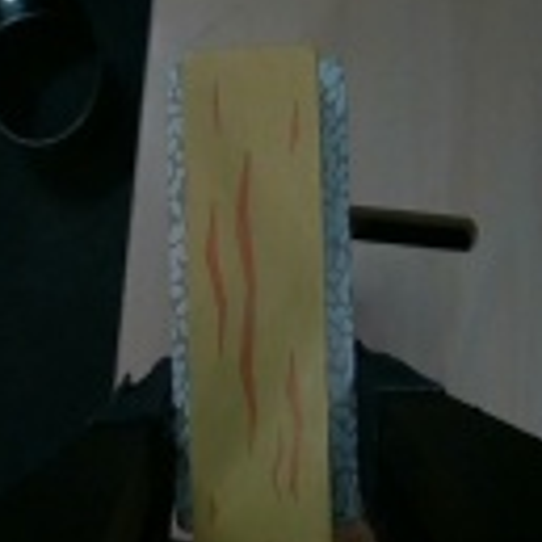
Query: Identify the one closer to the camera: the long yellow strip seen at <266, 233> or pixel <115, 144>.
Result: the long yellow strip seen at <266, 233>
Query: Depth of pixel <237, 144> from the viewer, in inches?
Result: about 4.2 inches
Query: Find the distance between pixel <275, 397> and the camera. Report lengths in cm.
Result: about 10.4 centimeters
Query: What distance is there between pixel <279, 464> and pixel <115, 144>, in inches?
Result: about 11.4 inches
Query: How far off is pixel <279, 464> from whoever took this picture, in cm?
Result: about 10.3 centimeters
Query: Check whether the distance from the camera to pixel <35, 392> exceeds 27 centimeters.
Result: yes
